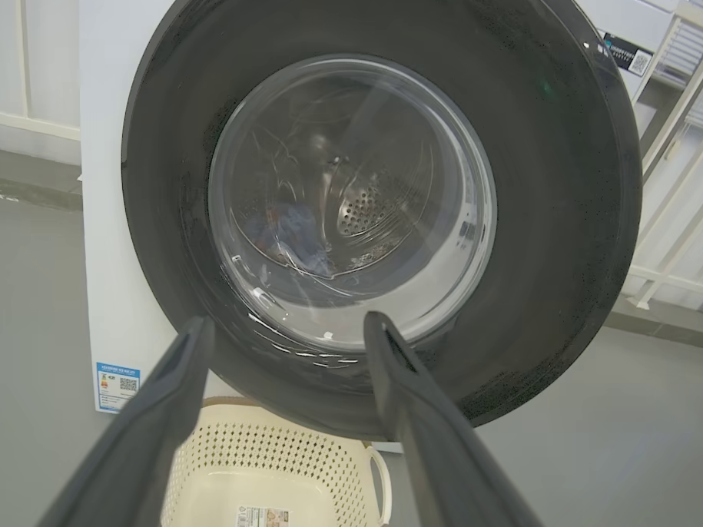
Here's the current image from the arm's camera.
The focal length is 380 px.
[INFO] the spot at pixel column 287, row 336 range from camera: 45.7 cm
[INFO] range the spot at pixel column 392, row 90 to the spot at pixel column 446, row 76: 6.0 cm
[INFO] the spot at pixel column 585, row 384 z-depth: 110.1 cm
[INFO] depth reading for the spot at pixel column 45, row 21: 89.1 cm
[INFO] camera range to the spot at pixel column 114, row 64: 32.2 cm
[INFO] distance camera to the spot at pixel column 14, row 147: 107.9 cm
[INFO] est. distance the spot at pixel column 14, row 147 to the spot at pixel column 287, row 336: 131.1 cm
